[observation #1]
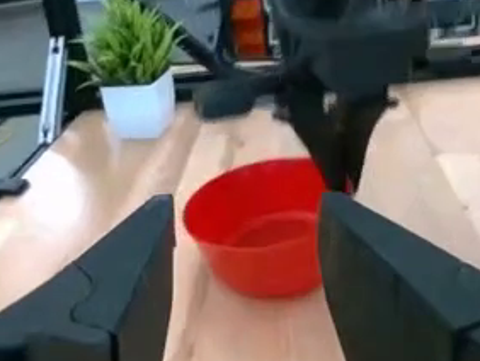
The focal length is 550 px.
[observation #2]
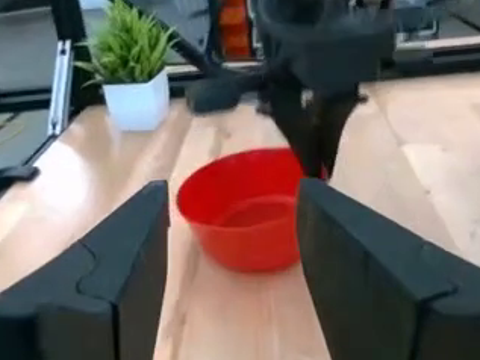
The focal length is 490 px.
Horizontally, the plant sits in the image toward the left.
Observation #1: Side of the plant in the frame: left.
